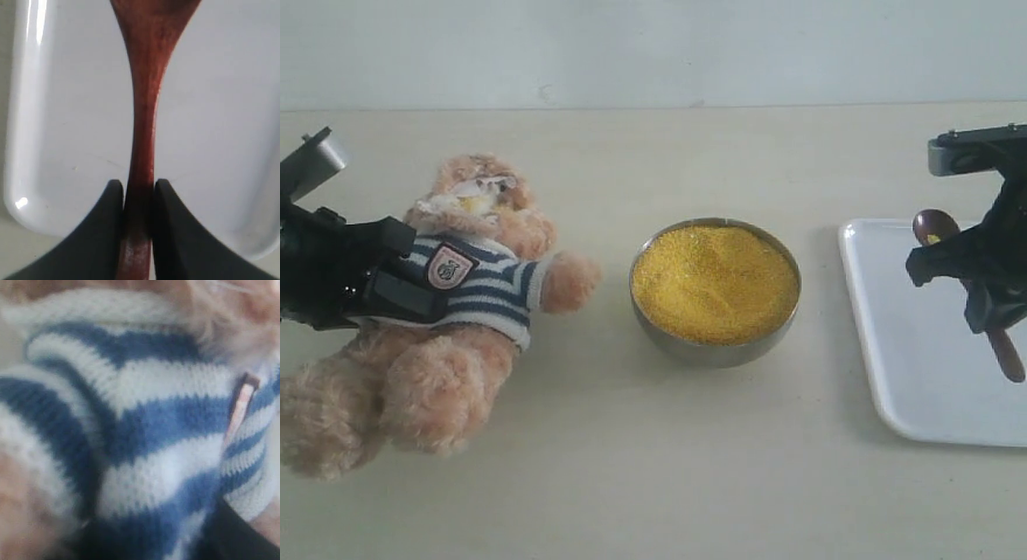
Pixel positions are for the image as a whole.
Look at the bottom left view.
Estimate depth: the striped shirt at column 145, row 433. (Unit: centimetres) Digits only.
7.4
How far back from the lens is the spot at pixel column 63, row 348 in centimetres? Digits only.
8.2
How far off is the spot at pixel column 130, row 432 from whoever took this picture in centimetres? Digits only.
7.4
Estimate depth: the spot at pixel column 55, row 484. (Unit: centimetres) Digits only.
7.3
Say whether the spot at pixel column 193, row 375 is located less than 4 cm from the camera that shot this. True or false?
False.
